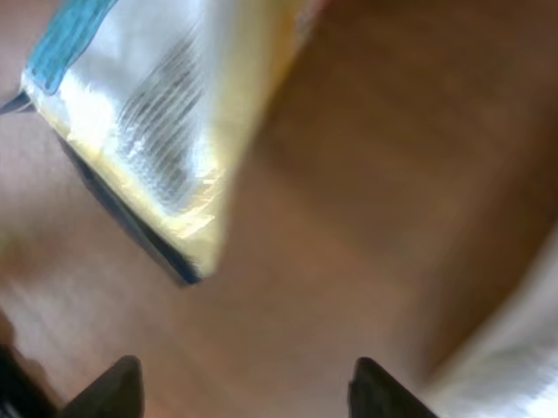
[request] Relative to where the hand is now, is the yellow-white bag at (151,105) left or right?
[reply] left
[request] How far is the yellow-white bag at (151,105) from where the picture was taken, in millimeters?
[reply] 159 mm
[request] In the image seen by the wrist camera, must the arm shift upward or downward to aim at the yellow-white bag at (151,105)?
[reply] up
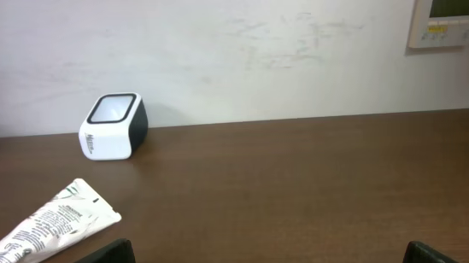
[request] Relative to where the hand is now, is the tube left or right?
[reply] left
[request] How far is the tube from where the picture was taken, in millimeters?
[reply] 306 mm
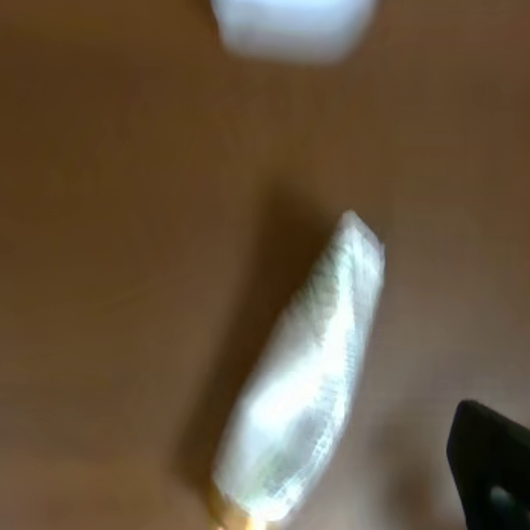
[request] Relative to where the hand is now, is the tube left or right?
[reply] right
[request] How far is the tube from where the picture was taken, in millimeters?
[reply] 294 mm
